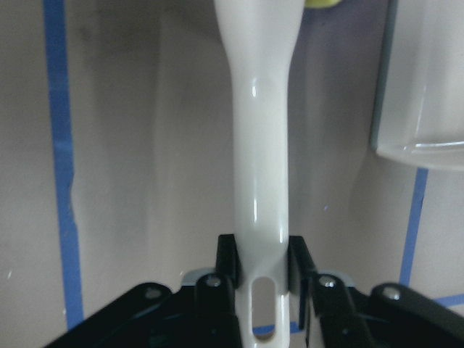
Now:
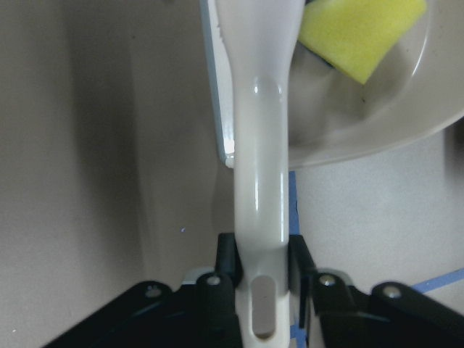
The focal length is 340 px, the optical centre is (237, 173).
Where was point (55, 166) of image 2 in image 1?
hidden
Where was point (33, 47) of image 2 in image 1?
hidden
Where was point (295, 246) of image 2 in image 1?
on the gripper
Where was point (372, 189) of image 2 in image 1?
out of view
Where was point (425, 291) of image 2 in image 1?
out of view
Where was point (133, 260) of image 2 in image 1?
hidden
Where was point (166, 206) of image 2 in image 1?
[319, 175]
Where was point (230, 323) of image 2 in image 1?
on the gripper
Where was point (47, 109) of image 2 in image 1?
hidden
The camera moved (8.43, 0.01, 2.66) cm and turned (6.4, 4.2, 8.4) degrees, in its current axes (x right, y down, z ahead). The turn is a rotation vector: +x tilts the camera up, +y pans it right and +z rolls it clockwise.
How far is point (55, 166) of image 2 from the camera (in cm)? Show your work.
In image 1: hidden, so can't triangulate
Depth: about 18.6 cm
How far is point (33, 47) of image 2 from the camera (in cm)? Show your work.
In image 1: hidden, so can't triangulate
Depth: about 17.9 cm
